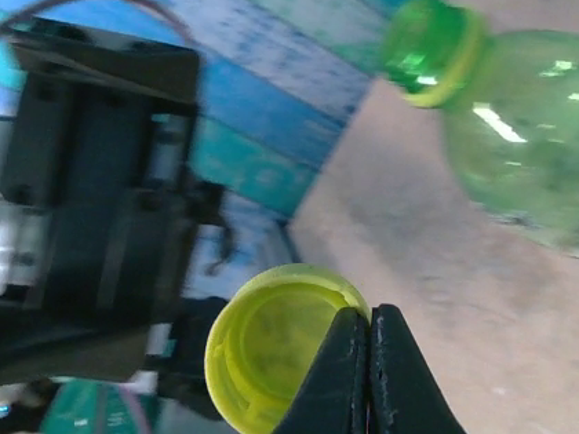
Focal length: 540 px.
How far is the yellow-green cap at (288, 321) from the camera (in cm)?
9.1
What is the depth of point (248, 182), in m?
0.77
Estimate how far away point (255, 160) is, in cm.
76.7
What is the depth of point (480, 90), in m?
0.15
